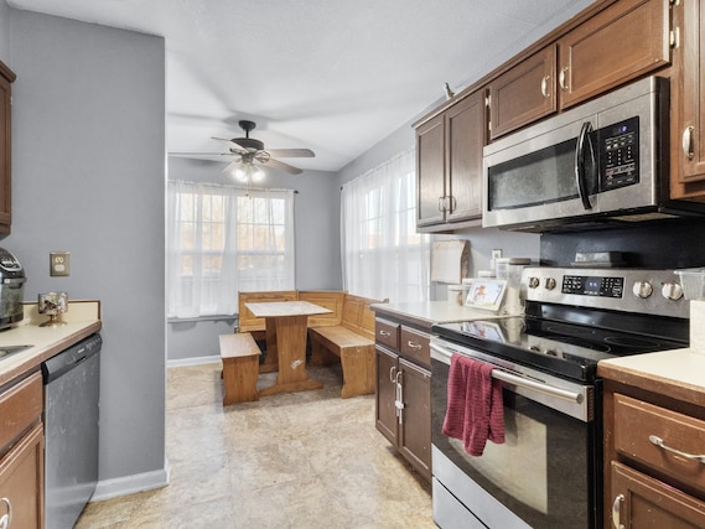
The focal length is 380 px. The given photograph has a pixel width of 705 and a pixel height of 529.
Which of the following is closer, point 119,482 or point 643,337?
point 643,337

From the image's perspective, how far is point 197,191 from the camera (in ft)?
15.2

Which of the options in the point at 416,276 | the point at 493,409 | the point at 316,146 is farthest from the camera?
the point at 316,146

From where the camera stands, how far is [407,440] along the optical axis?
213 cm

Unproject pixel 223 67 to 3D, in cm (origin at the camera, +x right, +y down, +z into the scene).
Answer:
(-84, -129, 252)

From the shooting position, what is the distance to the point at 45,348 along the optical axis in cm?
139

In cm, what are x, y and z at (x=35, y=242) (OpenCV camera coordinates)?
(-161, -11, 197)

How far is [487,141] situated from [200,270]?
3.73 meters

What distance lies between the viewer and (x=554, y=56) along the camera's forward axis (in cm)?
159

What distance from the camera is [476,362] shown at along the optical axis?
1.39 metres

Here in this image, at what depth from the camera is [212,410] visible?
318cm

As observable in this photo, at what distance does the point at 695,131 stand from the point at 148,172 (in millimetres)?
2374

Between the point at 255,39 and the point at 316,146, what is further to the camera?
the point at 316,146

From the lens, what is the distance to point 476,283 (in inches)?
84.9

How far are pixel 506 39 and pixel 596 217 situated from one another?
1.32 meters

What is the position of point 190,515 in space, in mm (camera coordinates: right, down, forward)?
(-781, 1213, 1862)

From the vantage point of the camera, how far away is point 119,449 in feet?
6.80

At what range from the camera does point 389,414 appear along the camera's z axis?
233 centimetres

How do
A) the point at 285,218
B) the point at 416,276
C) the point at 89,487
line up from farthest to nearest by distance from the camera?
1. the point at 285,218
2. the point at 416,276
3. the point at 89,487

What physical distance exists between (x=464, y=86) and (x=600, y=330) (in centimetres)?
191

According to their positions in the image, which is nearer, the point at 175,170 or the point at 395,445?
the point at 395,445

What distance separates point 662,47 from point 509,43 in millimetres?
1185

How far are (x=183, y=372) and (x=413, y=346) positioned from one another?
323 cm
